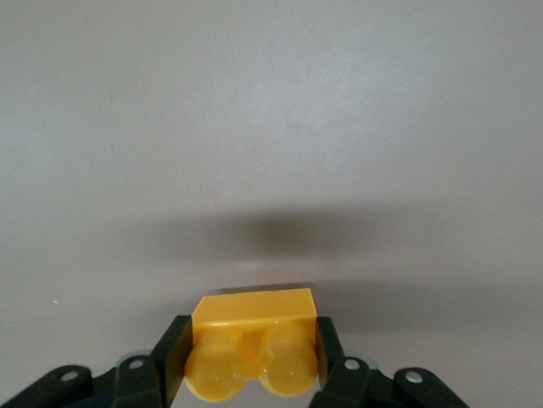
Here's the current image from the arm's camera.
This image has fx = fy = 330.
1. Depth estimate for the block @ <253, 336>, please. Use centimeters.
~15.1 cm
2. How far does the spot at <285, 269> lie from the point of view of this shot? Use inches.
~8.2 in
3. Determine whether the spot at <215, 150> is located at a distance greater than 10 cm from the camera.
yes
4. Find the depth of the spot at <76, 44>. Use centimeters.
~20.0 cm
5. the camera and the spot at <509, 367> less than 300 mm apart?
yes
